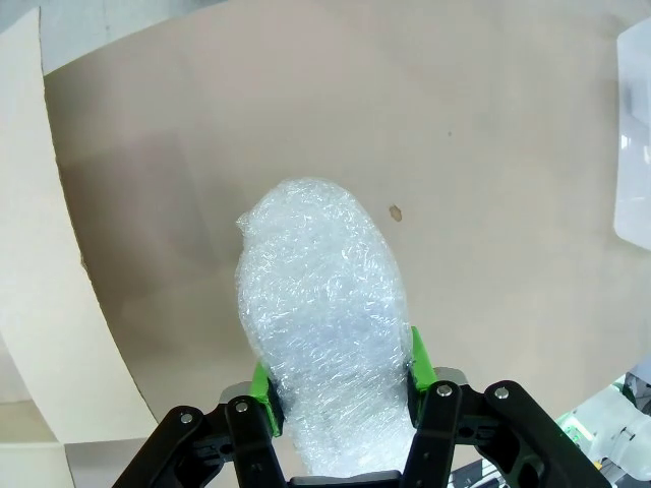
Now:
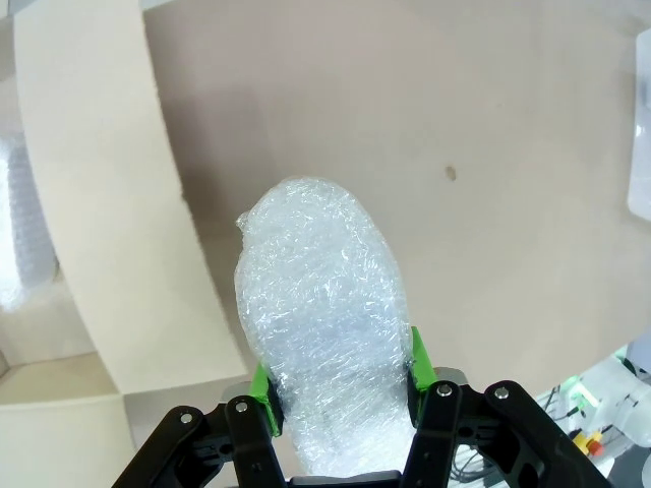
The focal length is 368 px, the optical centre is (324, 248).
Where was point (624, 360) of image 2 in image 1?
[622, 388]
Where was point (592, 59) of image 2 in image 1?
[565, 67]
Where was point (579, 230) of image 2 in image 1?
[556, 262]
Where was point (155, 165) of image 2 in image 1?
[55, 229]
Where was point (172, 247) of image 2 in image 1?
[77, 311]
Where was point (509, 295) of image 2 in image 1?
[474, 340]
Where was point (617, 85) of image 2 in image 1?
[597, 95]
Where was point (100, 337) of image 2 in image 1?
[32, 390]
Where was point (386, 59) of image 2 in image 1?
[315, 90]
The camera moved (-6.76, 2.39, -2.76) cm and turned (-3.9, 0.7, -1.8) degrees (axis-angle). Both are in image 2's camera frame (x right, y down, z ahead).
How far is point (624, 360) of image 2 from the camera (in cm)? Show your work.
Match in image 1: (622, 388)
Lens distortion: too large to triangulate
Depth by eye: about 65.9 cm
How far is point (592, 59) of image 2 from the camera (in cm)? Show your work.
Match in image 1: (565, 67)
Lens distortion: too large to triangulate
Depth by eye: about 34.9 cm
